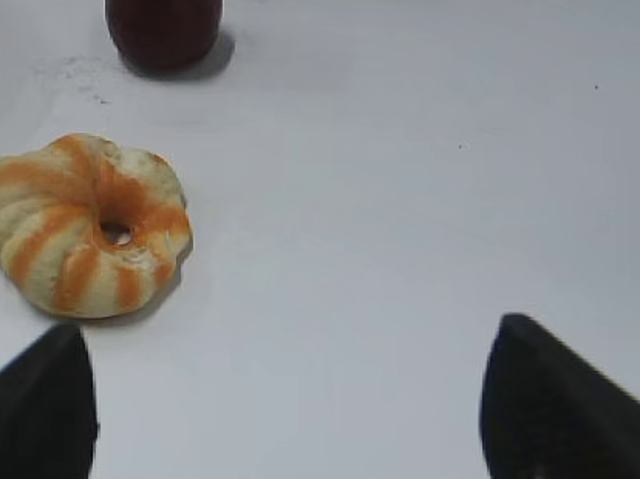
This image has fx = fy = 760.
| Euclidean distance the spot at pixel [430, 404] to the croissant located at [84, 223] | 193 mm |
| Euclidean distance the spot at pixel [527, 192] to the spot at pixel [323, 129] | 135 mm |
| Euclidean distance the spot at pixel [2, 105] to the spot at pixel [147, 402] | 239 mm |
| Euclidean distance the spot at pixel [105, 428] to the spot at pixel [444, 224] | 219 mm |
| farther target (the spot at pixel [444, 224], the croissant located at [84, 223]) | the spot at pixel [444, 224] |
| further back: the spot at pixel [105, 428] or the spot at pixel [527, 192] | the spot at pixel [527, 192] |
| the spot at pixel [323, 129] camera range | 494 mm |
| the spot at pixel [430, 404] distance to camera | 378 mm |
